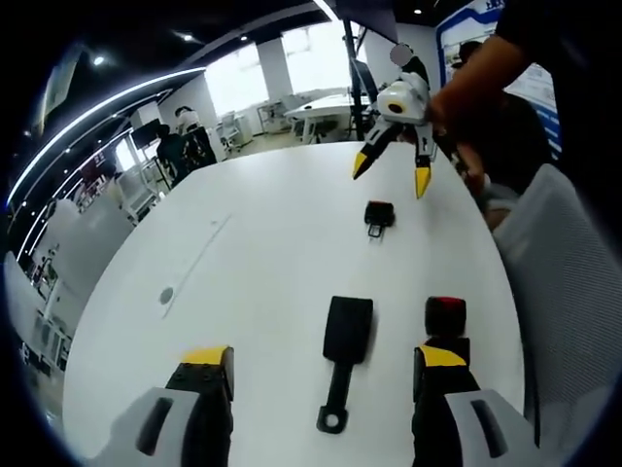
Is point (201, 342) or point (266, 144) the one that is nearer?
point (201, 342)

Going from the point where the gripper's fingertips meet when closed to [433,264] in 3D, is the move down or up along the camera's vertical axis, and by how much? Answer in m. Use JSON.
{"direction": "up", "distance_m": 0.034}

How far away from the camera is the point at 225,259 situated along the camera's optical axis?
35.7 cm

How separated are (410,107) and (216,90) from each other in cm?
540.7

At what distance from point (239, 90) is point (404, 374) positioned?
522.4 cm

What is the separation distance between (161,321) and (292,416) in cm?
28.7

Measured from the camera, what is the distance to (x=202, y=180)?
73.2 centimetres

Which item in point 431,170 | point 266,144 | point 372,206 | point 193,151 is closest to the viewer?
point 372,206

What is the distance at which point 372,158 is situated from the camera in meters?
0.302

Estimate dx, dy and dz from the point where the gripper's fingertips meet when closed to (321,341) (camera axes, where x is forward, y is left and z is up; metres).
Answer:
(0.110, 0.002, -0.052)

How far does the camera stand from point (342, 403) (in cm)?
16.8

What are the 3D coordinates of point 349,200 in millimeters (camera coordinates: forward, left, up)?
(409, -60, 94)

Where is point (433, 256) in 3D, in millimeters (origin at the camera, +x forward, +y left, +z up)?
(276, -171, -14)

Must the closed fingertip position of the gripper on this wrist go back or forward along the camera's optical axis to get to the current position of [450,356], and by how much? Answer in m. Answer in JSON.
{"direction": "back", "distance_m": 0.038}

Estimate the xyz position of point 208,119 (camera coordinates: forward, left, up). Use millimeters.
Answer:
(3897, 2826, 3237)

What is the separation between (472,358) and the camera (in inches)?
6.45

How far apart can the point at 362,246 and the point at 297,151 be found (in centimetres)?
53.0

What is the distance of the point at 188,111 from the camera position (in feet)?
8.059

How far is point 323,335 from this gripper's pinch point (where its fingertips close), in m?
0.124

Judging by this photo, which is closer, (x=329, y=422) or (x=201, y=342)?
(x=329, y=422)

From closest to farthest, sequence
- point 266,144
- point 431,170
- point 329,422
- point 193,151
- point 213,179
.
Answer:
point 329,422 → point 431,170 → point 213,179 → point 193,151 → point 266,144

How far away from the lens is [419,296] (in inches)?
9.42

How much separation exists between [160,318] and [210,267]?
14.8 centimetres

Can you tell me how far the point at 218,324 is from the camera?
262 mm

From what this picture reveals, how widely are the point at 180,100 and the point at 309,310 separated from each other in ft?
20.849

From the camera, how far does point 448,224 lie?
0.314 m

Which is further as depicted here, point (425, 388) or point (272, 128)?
point (272, 128)
